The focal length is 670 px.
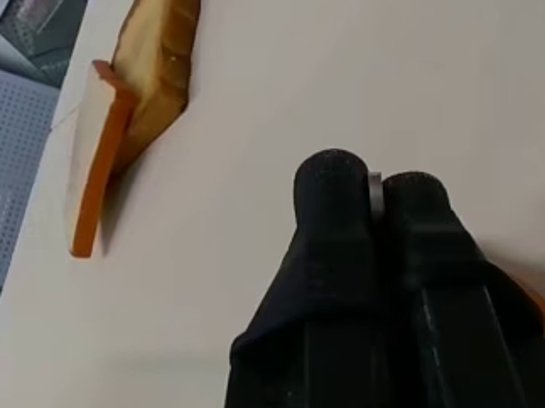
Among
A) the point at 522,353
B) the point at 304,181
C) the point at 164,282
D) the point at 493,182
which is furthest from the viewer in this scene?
the point at 164,282

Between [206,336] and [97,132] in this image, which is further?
[97,132]

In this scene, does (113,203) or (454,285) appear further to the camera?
(113,203)

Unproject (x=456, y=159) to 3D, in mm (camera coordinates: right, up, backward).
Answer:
(48, 12, -170)

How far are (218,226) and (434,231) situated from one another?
210mm

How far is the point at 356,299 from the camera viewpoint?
66 mm

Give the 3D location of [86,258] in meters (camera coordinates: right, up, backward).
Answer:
(-0.123, -0.036, -0.450)

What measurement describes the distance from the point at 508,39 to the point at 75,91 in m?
0.574

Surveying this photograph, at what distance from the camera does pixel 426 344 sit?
64mm

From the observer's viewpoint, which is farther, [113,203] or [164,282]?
[113,203]

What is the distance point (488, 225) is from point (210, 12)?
0.884 feet

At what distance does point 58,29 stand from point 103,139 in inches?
34.38

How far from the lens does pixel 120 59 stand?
459 mm

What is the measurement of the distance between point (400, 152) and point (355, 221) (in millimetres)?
115

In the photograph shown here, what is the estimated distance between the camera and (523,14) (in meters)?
0.163

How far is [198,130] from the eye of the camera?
0.339 meters

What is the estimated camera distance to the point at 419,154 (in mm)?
184

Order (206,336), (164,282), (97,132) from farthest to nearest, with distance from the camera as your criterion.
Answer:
(97,132)
(164,282)
(206,336)

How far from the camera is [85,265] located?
0.449 m

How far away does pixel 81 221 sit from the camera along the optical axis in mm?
404

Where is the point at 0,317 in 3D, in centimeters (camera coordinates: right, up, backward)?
(-26.0, -10.9, -65.3)

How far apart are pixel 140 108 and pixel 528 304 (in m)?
0.329

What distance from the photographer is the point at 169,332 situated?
0.296 metres
